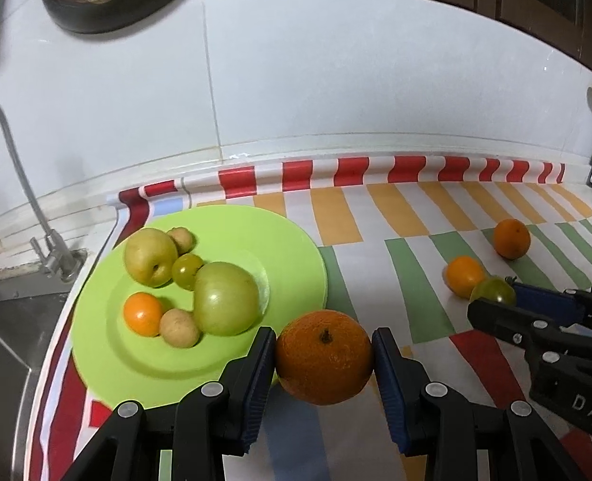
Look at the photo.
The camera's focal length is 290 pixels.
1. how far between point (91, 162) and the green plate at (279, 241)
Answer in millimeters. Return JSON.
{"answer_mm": 287}
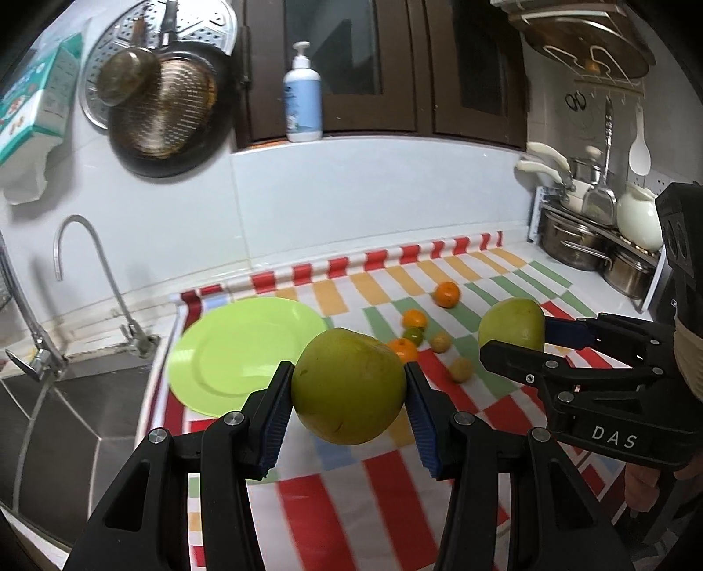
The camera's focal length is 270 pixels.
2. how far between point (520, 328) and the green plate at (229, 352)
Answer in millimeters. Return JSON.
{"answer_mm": 336}
